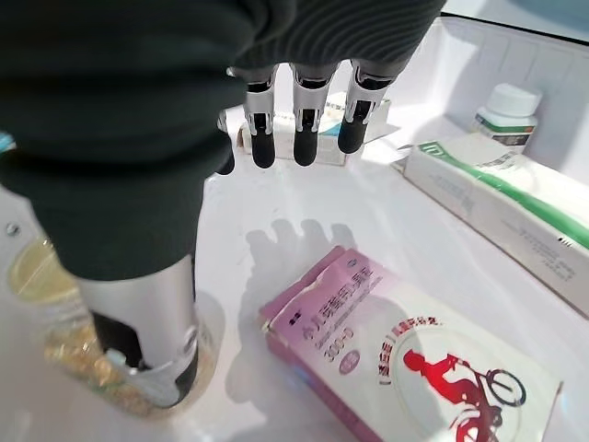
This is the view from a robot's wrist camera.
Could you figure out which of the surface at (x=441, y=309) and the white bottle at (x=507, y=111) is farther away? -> white bottle at (x=507, y=111)
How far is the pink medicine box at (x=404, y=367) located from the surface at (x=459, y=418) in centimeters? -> 2.6
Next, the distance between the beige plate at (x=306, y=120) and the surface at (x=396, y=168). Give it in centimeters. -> no beige plate in view
